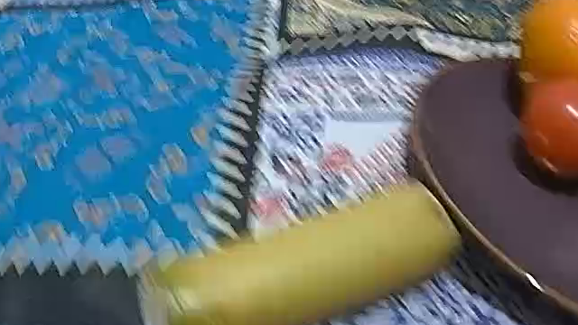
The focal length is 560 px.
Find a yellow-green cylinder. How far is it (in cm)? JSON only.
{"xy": [248, 292], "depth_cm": 17.4}
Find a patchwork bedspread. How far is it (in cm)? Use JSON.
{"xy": [213, 32], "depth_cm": 33.5}
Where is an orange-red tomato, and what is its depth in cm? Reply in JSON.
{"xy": [569, 116], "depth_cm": 22.3}
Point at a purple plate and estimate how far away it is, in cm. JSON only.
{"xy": [549, 231], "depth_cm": 22.6}
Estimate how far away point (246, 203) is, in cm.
22.7
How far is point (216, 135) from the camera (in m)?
0.247
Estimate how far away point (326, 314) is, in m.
0.187
